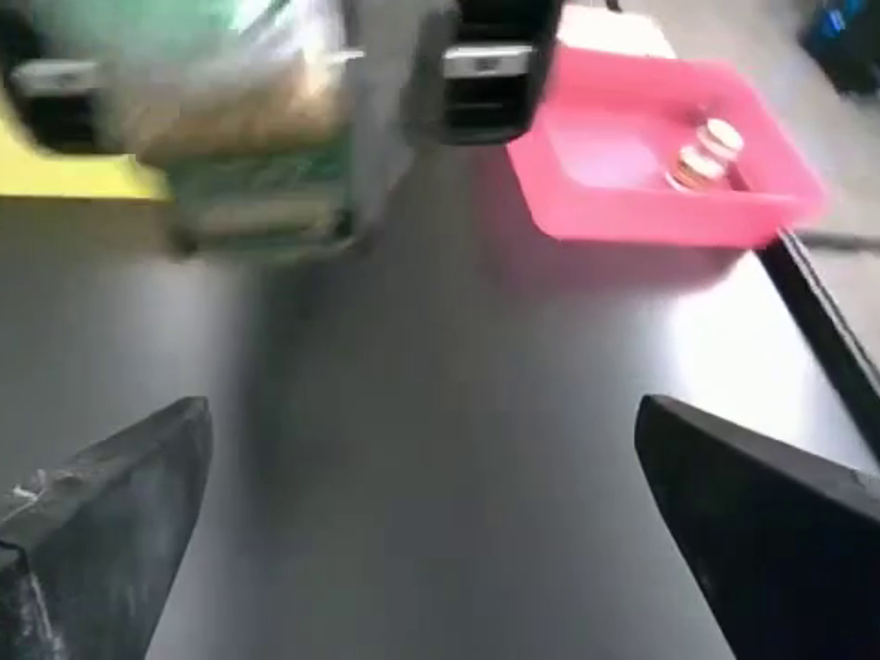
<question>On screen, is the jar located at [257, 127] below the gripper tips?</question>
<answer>no</answer>
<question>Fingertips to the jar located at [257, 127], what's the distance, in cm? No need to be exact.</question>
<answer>7 cm</answer>
